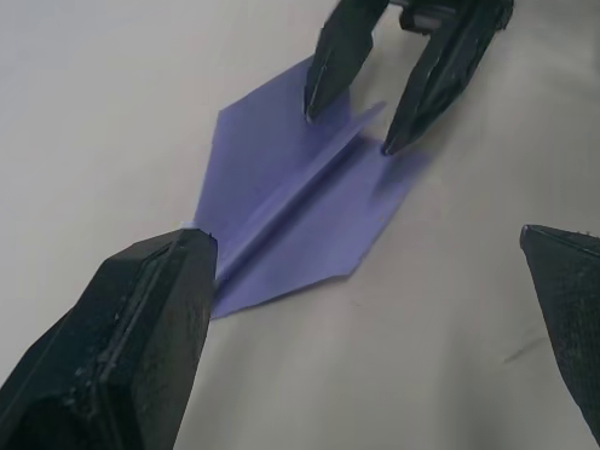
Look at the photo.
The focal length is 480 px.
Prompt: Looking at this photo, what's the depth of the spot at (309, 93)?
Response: 19.1 centimetres

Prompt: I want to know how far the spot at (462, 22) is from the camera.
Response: 17.1 centimetres

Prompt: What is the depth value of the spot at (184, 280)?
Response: 7.9 centimetres

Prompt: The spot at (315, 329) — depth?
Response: 16.9 centimetres

